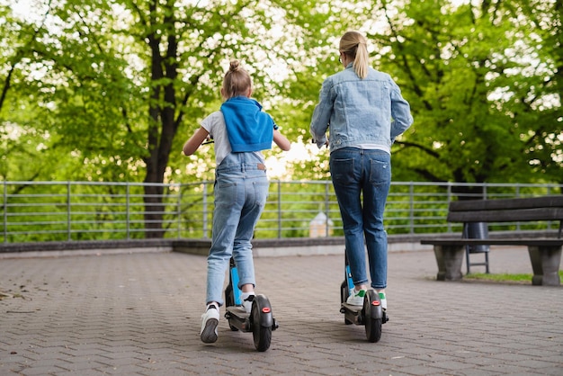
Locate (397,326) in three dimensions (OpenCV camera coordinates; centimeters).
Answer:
(85, 101, 564)

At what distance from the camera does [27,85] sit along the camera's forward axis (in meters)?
19.8

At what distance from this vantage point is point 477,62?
21500mm

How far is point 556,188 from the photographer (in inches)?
966

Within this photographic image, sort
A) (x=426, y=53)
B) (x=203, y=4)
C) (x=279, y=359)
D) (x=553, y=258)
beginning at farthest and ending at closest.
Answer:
(x=426, y=53) → (x=203, y=4) → (x=553, y=258) → (x=279, y=359)

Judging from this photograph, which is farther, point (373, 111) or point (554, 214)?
point (554, 214)

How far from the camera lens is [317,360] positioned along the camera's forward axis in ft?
14.4

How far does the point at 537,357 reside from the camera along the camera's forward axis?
4.32 metres

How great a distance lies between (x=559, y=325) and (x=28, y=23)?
16461mm

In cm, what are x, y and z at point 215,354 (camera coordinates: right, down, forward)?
(-39, 99, 461)

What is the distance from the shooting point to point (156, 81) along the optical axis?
64.0ft

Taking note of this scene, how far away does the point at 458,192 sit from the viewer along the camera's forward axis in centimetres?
2525

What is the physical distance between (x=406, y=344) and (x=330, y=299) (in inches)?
113

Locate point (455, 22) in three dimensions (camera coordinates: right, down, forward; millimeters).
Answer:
(5135, -4896, 22859)

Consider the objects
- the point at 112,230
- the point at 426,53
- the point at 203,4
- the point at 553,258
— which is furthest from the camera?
the point at 426,53

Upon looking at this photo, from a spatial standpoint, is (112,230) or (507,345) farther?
(112,230)

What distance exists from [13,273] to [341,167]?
25.9 feet

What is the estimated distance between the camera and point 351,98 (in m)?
5.30

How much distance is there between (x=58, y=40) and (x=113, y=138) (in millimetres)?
3205

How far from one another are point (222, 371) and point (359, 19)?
2224 centimetres

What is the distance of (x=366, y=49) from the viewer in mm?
5363

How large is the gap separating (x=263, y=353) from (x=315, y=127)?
5.48 feet

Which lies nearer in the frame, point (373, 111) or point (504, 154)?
point (373, 111)
